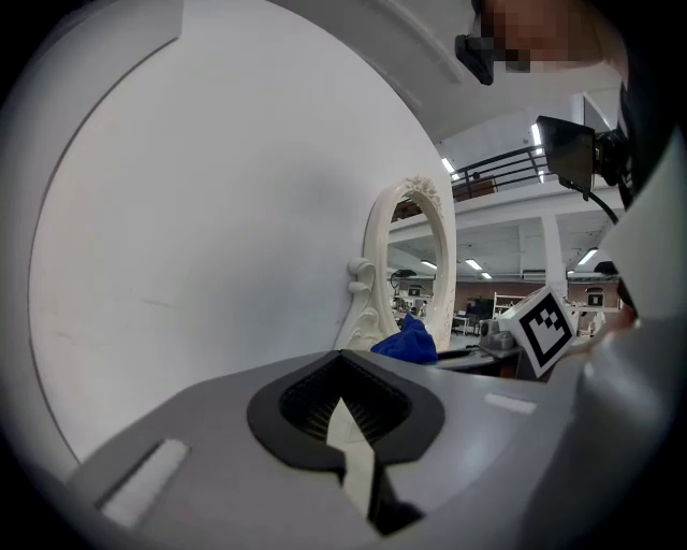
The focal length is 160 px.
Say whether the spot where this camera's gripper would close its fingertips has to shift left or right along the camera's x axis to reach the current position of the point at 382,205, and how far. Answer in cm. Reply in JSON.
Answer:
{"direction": "right", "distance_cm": 12.3}

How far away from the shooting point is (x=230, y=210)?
0.28 m

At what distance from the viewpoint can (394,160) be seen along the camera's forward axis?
56.9 centimetres

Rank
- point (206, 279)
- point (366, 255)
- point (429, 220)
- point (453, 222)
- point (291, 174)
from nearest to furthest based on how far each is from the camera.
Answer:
point (206, 279) → point (291, 174) → point (366, 255) → point (429, 220) → point (453, 222)

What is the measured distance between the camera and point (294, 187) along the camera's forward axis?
35.1 centimetres

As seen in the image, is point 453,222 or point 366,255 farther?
point 453,222

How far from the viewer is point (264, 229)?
31.7 centimetres

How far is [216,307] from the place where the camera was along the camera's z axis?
10.32 inches

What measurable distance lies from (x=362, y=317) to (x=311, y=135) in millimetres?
514

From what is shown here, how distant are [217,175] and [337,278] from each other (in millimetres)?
362

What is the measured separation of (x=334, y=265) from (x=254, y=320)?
8.81 inches

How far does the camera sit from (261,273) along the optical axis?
0.31m

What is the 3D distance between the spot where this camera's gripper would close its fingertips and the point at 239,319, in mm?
273

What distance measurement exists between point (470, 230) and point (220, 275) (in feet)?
11.43

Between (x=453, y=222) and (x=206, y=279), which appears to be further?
(x=453, y=222)

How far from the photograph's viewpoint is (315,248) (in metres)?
0.38

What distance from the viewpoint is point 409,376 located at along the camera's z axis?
6.9 centimetres

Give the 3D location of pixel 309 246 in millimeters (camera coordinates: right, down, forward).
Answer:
(-69, -58, 373)

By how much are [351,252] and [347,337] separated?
22.3 cm

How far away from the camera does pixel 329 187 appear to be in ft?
1.32

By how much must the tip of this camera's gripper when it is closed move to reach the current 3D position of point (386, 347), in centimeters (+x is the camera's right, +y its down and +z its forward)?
(4.7, 3.5, 6.4)

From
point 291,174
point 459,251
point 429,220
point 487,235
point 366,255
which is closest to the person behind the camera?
point 291,174

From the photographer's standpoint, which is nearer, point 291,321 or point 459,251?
point 291,321

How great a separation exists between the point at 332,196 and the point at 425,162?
722 millimetres

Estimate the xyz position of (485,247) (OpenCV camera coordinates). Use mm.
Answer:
(3639, -592, 3202)

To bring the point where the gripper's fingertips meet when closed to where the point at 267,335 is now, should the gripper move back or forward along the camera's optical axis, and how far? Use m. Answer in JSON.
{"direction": "forward", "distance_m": 0.204}

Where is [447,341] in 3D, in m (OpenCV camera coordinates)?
(0.547, 0.354, 0.697)
